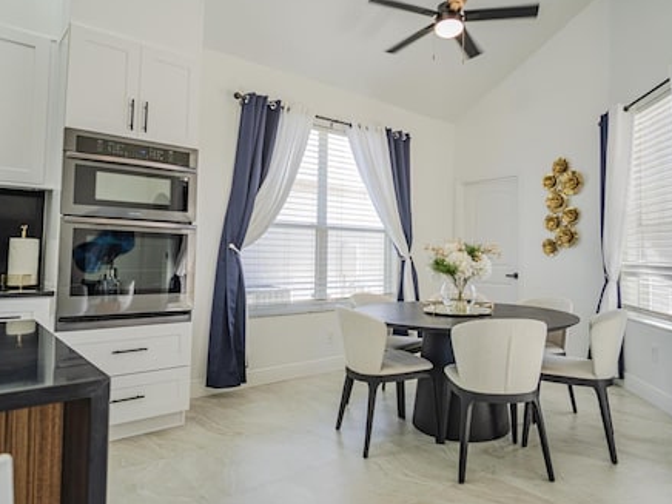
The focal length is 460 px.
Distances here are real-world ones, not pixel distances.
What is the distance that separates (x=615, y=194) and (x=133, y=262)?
3.77 m

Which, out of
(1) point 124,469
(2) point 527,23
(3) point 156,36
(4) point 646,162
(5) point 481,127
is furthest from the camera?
(5) point 481,127

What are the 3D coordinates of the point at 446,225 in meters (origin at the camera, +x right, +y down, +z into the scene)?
(1.37, -0.33, 5.59)

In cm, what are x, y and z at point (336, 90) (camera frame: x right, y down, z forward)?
(2, -162, 458)

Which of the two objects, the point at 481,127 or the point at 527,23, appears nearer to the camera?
the point at 527,23

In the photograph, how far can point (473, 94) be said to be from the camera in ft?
17.2

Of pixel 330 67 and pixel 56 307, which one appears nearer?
pixel 56 307

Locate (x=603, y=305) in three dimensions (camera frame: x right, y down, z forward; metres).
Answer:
(2.31, 0.47, 3.82)

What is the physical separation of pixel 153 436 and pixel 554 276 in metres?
3.81

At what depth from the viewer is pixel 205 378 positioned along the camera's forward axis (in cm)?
375

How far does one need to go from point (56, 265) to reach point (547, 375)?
9.49 ft

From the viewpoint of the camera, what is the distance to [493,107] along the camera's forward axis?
519 centimetres

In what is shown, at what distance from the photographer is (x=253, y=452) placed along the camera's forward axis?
2.71m

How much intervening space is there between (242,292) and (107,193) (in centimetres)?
134

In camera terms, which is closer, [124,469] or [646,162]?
[124,469]

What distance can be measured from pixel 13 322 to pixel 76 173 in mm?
1486

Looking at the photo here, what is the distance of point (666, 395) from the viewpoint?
3218 millimetres

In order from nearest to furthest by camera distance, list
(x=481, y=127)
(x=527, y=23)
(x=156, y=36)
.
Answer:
(x=156, y=36)
(x=527, y=23)
(x=481, y=127)

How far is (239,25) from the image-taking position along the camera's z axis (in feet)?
12.1

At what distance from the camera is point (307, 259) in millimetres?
4490

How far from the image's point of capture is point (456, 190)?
5.61m

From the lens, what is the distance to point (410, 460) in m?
2.57

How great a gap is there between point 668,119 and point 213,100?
3587mm
